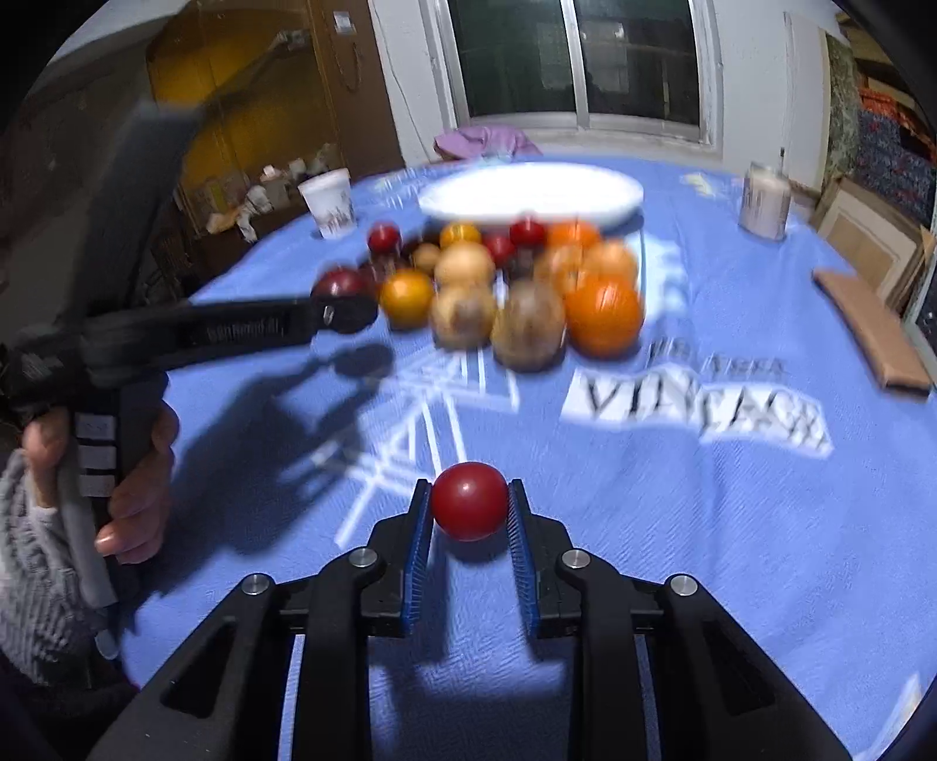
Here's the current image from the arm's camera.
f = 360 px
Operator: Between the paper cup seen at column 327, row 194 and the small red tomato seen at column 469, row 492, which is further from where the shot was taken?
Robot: The paper cup.
